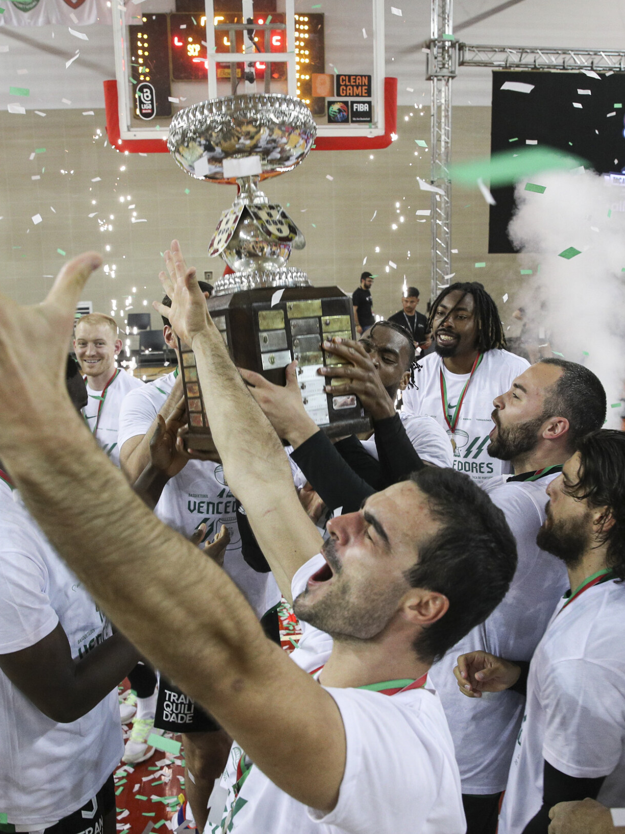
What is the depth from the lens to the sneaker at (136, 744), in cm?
295.7
